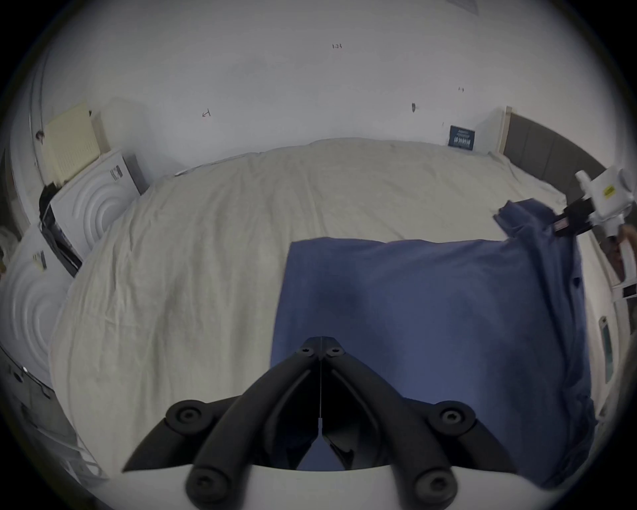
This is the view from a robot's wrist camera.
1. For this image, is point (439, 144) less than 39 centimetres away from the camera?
no
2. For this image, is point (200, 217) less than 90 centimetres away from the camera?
yes
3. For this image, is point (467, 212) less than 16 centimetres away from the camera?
no
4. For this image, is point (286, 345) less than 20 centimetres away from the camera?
yes
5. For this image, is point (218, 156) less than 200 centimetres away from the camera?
yes
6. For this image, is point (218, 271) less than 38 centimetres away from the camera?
yes
